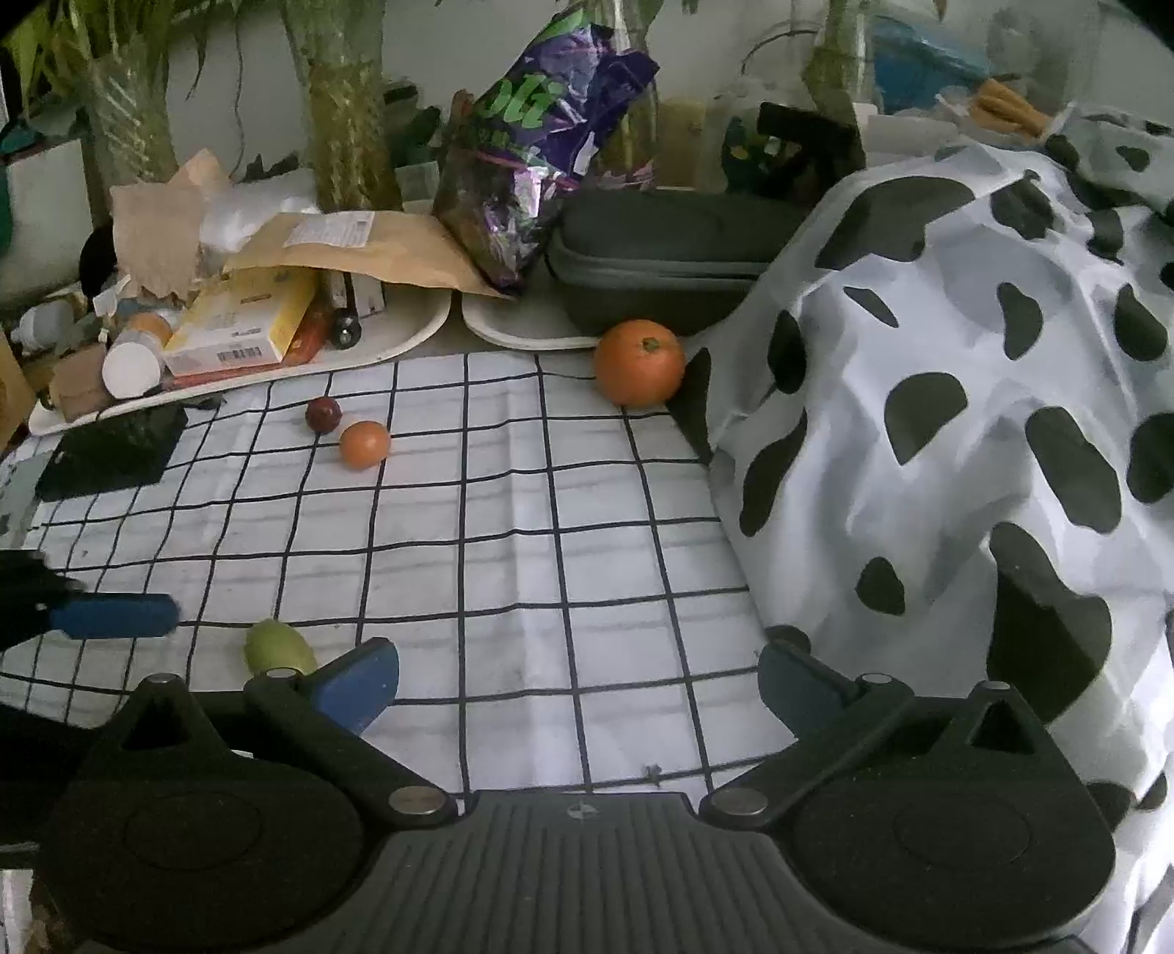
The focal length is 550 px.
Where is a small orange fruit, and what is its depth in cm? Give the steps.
Position in the image: (637, 356)
Opposite edges: (594, 369), (684, 358)
Apparent span = sqrt((684 - 594)^2 + (369 - 358)^2) = 91 px
Actual span: about 5.0 cm
Distance = focal length * actual span / apparent span = 550 * 5.0 / 91 = 30.2 cm
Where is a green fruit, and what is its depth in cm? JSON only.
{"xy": [275, 643], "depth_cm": 19.3}
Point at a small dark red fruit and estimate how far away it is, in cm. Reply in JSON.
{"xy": [323, 412], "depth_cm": 29.1}
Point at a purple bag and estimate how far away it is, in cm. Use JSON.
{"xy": [527, 144], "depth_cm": 30.0}
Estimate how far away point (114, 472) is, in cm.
27.6
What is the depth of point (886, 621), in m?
0.19
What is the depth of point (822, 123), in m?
0.31
